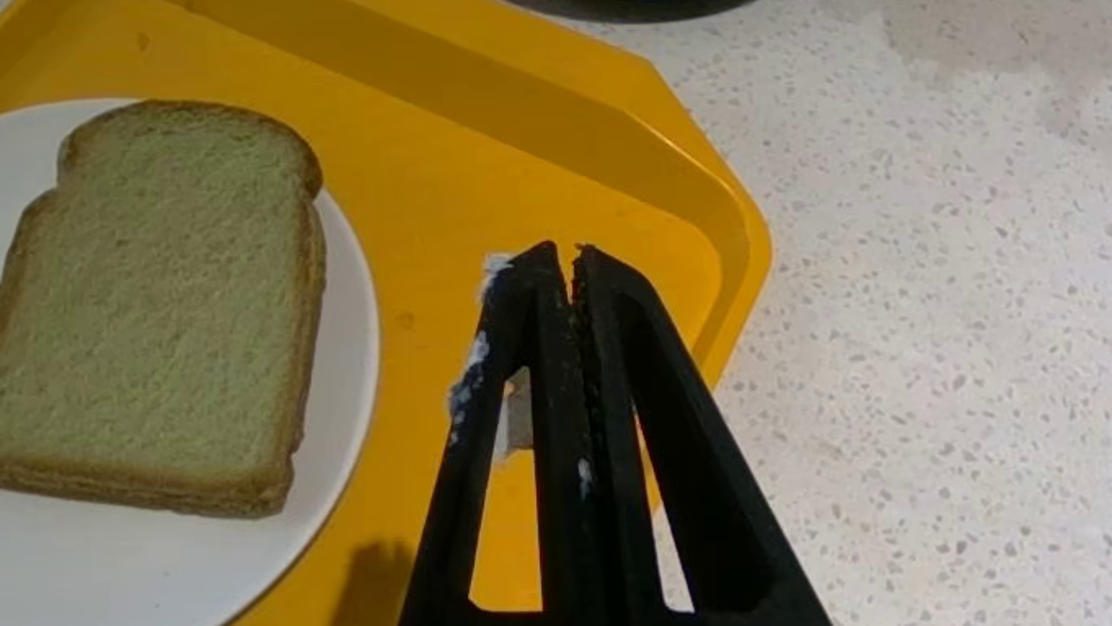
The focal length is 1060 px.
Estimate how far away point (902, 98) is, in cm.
40.2
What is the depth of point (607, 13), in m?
0.425
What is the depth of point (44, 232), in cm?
34.4
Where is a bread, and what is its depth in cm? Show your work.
Position in the image: (131, 395)
Edge pixels: (2, 279), (315, 326)
Size in the image = sqrt((315 - 2)^2 + (326 - 279)^2) = 317 px
True size ≈ 10.3 cm
Distance from the camera = focal length * true size / size in the image = 1060 * 10.3 / 317 = 34.4 cm
